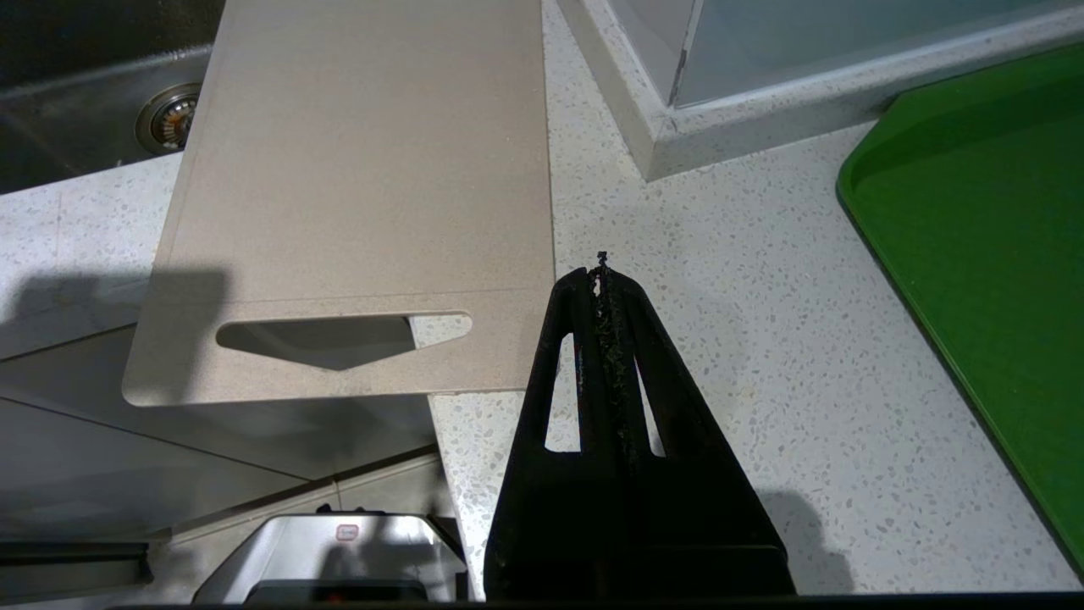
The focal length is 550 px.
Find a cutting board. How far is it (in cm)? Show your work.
Location: (364, 170)
Edge pixels: (170, 203), (550, 203)
Size in pixels = 550 - 170 = 380 px
Physical size ≈ 25.2 cm
Distance = focal length * physical size / size in pixels = 550 * 25.2 / 380 = 36.5 cm
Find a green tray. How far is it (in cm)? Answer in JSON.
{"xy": [982, 255], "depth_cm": 31.9}
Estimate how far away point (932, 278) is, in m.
0.31
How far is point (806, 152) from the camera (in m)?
0.36
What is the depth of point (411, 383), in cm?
30.4
